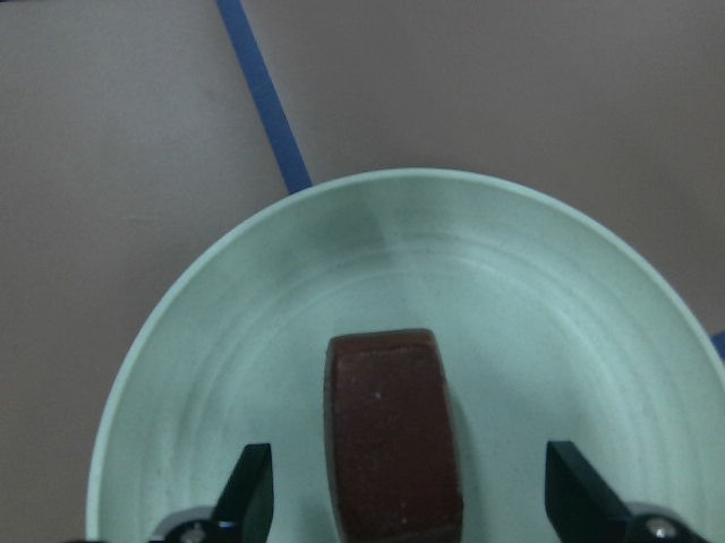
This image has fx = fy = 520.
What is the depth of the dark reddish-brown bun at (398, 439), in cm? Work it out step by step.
Physical size ≈ 3.4 cm
Opposite edges: (327, 449), (452, 432)
Apparent size = sqrt((452 - 327)^2 + (449 - 432)^2) = 126 px
Depth = focal length * physical size / apparent size = 520 * 3.4 / 126 = 14.0 cm
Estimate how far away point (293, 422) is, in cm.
17.6
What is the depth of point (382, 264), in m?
0.191
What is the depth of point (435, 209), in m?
0.188
